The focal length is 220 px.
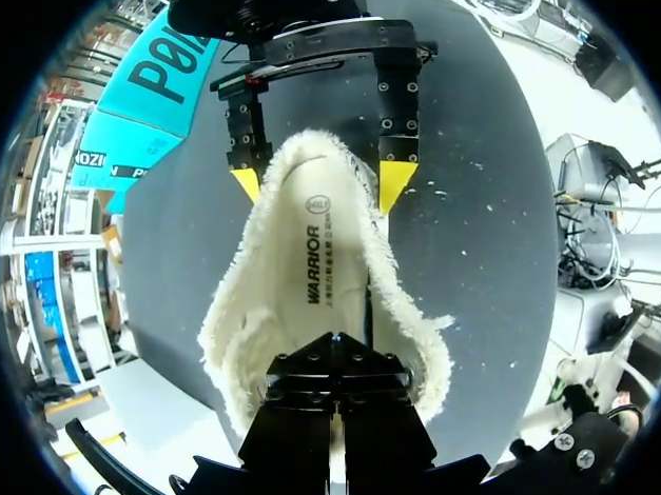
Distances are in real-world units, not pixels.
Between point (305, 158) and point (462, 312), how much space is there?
148 mm

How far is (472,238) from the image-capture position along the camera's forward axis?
0.425ft

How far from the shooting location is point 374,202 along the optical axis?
0.406 feet

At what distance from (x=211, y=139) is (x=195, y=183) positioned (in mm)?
56

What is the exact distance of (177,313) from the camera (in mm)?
239

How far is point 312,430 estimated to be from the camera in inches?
1.97

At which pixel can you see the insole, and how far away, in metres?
[324, 250], 0.133 metres

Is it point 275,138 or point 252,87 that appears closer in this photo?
point 252,87

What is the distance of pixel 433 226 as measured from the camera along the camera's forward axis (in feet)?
0.46

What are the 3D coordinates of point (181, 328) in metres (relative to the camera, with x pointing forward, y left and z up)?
(0.237, 0.201, -0.106)

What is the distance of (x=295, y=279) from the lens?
5.18 inches

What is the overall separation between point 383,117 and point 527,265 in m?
0.14

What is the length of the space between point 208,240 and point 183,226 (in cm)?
5.5

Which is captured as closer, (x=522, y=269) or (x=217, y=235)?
(x=522, y=269)

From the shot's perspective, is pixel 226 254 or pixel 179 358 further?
pixel 179 358

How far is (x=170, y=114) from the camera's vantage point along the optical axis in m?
0.20

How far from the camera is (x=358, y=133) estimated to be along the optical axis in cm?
15.6

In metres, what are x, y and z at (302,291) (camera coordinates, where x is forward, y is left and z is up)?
(0.131, 0.017, -0.026)

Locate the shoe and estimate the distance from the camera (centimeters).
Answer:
[319,312], 12.9 centimeters
